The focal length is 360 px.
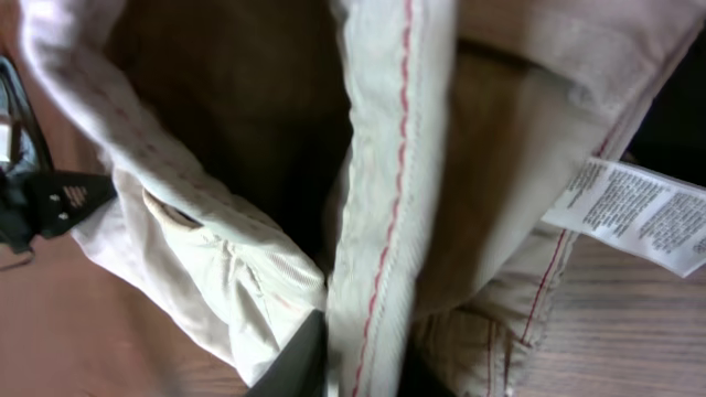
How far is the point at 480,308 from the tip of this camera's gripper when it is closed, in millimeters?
120

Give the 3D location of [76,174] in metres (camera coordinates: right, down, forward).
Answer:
(-0.296, -0.024, 0.384)

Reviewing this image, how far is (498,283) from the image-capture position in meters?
0.181

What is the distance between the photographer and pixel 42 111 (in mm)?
542

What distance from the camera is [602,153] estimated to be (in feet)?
0.443

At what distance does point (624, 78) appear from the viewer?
126 mm

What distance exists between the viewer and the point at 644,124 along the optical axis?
0.441 ft

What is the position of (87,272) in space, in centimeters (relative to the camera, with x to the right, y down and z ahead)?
(-47.5, 13.8, 64.3)

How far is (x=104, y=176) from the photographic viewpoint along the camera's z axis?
0.401 m

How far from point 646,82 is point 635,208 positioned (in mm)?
47

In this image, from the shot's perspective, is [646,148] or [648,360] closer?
[646,148]

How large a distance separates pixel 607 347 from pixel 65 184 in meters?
0.480

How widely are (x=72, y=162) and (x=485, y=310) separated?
23.71 inches

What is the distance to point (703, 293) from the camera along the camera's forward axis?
0.463 ft

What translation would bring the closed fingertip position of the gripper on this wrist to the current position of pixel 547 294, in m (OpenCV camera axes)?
(0.097, 0.013, 0.079)

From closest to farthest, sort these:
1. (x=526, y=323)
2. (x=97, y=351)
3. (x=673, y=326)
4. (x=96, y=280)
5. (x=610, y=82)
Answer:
1. (x=610, y=82)
2. (x=673, y=326)
3. (x=526, y=323)
4. (x=96, y=280)
5. (x=97, y=351)

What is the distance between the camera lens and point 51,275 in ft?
2.698

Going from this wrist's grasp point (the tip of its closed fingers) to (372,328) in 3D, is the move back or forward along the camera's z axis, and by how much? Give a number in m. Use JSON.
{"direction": "back", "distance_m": 0.022}

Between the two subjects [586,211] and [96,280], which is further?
[96,280]

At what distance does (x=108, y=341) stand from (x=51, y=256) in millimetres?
246

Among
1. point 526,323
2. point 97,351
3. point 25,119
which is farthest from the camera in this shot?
point 97,351

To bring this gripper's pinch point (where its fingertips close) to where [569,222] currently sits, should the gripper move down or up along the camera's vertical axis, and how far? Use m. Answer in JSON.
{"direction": "up", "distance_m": 0.024}

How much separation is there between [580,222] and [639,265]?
0.032m

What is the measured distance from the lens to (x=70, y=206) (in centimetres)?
38.1

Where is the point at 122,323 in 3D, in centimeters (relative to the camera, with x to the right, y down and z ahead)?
(-38.6, 21.6, 60.4)

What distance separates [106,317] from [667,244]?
79.7cm
